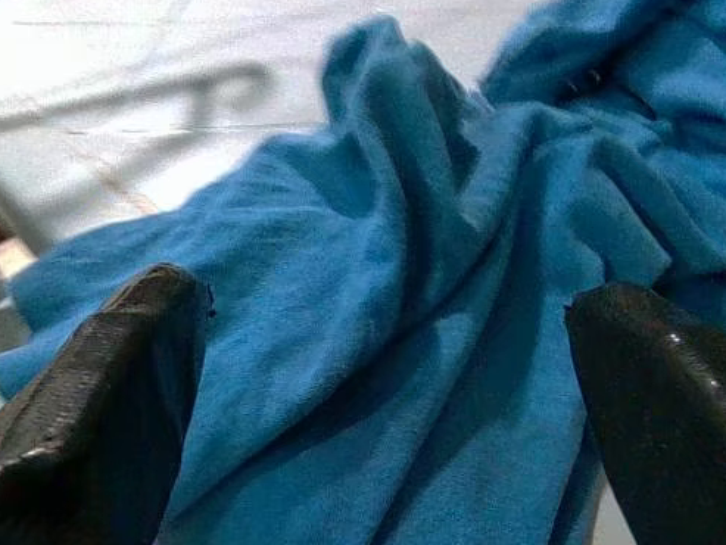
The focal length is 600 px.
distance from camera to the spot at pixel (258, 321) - 0.130 metres.
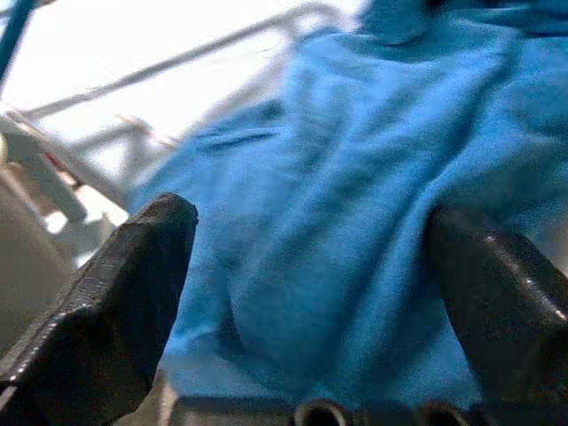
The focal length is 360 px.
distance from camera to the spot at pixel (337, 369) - 0.090 metres.
